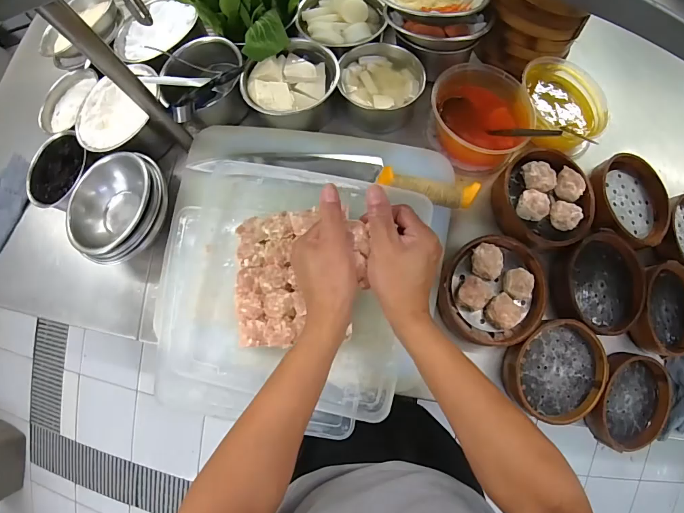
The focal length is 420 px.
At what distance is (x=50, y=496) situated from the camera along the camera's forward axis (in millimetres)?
1239

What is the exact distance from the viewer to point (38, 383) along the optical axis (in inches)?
54.50

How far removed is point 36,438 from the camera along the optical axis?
1328 mm

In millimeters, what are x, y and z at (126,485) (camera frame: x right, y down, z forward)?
(-862, 864, 1303)

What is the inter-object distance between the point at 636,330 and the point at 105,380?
5.379 feet

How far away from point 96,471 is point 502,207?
1710mm

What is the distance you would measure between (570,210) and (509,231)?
9.8 centimetres

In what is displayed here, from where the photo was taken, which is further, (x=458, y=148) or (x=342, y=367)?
(x=458, y=148)

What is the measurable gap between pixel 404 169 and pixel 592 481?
4.806ft

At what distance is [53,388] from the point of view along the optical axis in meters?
1.37

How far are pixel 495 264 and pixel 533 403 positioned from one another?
0.20 m

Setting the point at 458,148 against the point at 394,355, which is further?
the point at 458,148

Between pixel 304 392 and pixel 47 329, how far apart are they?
63.19 inches

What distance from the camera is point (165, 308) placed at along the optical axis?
1.838 feet

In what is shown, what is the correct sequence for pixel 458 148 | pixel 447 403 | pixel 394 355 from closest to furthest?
pixel 447 403 → pixel 394 355 → pixel 458 148

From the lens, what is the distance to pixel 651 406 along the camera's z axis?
498mm

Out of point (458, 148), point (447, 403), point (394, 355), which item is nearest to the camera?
point (447, 403)

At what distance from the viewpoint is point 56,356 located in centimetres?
140.9

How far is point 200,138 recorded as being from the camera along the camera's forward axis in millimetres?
607

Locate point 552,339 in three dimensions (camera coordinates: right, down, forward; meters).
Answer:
(0.294, 0.104, 0.522)

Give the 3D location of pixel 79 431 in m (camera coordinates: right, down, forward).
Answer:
(-1.076, 0.659, 1.342)

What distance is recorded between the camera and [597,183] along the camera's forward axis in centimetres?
53.2
